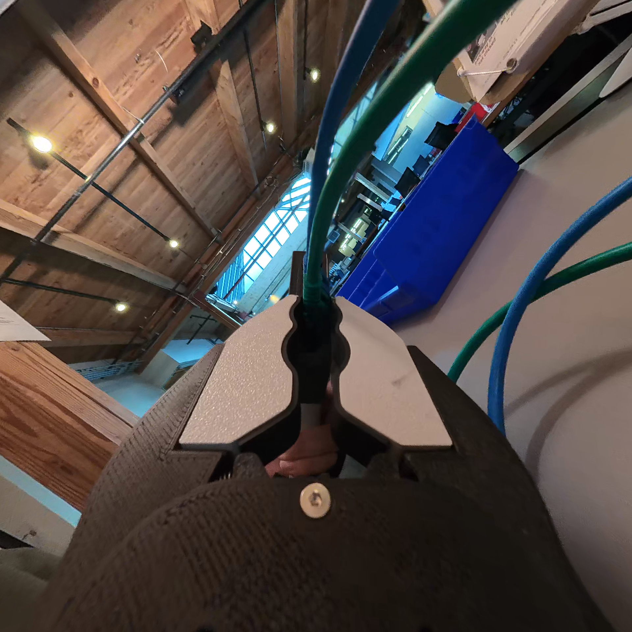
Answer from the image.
Question: For this photo, is the spot at pixel (83, 316) or the spot at pixel (28, 265) closer to the camera?
Answer: the spot at pixel (28, 265)

Question: If I'm looking through this camera, how far away is the spot at pixel (158, 163) in feet? Roughly is fine.
Answer: 10ft

Question: depth from camera for the spot at pixel (99, 384)
Answer in feet. Roughly is fine.
Answer: 14ft

Question: Which one is more in the foreground, the spot at pixel (378, 432) or the spot at pixel (194, 35)?
Answer: the spot at pixel (378, 432)

Question: Along the viewing direction, how far away is the spot at pixel (514, 191) in feet? Roughly is fine.
Answer: 1ft

